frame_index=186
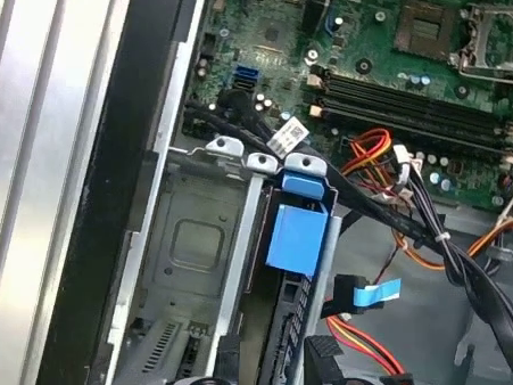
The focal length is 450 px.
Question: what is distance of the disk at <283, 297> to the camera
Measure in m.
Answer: 0.193 m

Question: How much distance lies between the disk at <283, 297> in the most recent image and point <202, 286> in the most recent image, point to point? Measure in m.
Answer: 0.157 m

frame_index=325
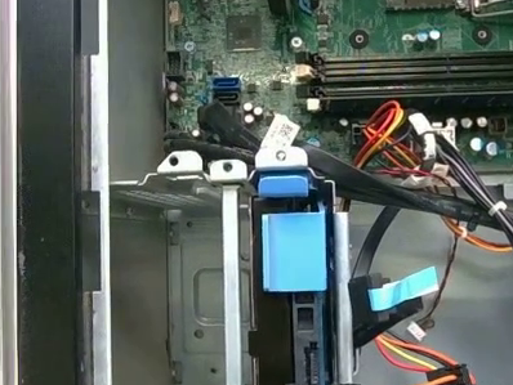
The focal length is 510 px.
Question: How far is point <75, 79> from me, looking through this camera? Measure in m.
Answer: 0.165 m

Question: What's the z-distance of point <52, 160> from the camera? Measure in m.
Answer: 0.162 m

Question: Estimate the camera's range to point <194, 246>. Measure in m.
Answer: 0.328 m

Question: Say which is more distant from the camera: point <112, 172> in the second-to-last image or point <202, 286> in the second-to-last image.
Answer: point <202, 286> in the second-to-last image

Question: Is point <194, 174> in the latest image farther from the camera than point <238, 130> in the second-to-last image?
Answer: no

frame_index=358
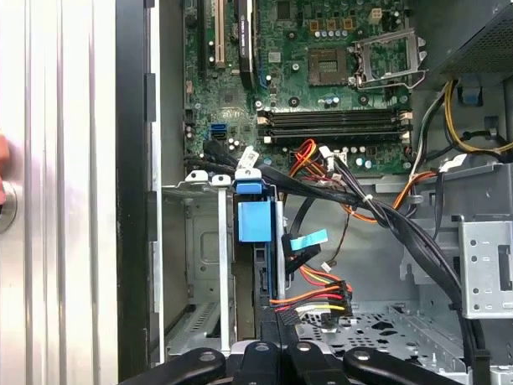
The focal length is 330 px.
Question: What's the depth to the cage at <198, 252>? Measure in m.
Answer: 0.371 m

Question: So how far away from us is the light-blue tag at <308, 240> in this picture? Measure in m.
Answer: 0.200 m

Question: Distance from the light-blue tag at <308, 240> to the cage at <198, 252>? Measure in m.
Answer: 0.200 m

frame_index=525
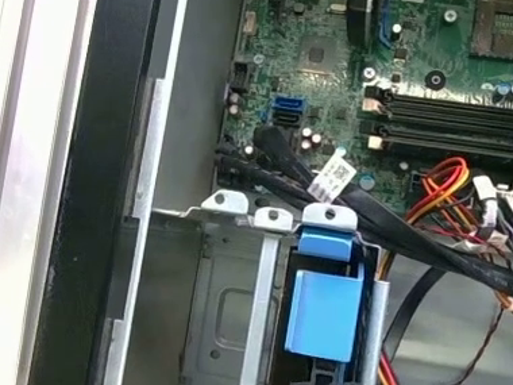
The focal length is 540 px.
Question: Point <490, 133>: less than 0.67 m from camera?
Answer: yes

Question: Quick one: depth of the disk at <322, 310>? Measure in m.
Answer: 0.167 m

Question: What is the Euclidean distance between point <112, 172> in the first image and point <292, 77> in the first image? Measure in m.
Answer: 0.195 m

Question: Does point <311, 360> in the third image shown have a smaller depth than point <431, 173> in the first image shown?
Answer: yes

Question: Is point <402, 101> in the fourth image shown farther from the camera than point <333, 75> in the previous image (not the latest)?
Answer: no

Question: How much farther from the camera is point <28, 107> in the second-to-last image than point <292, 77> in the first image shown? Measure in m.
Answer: 0.065 m

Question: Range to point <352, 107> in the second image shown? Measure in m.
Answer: 0.293 m

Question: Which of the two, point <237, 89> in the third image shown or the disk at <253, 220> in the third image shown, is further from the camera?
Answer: point <237, 89> in the third image shown

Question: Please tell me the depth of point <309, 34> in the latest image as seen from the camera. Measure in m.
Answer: 0.320 m

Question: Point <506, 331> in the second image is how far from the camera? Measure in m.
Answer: 0.309 m

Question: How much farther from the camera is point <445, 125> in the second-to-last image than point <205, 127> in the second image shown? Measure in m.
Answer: 0.052 m

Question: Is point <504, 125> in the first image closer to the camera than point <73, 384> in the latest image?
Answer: no

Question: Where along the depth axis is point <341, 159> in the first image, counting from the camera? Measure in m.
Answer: 0.327 m

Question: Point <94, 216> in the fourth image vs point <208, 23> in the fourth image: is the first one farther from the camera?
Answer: no

